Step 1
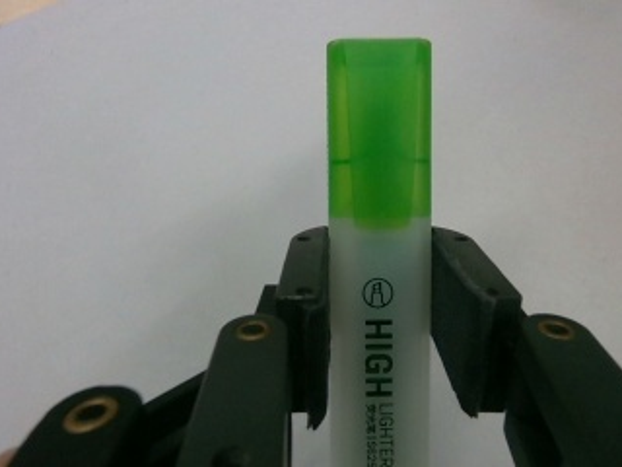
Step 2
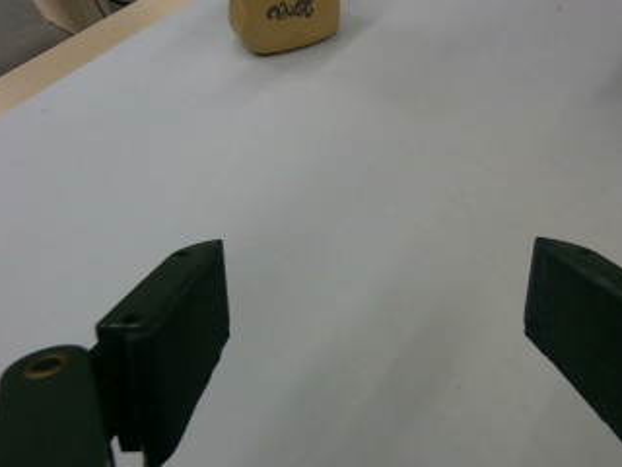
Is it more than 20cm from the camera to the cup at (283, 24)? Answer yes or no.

yes

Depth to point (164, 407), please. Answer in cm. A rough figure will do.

7

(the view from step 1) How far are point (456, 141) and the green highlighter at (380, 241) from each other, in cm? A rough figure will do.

15

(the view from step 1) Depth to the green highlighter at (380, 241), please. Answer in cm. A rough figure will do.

9

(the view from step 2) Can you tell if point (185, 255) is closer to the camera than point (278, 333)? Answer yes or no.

yes

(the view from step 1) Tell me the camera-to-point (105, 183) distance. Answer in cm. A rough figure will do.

22

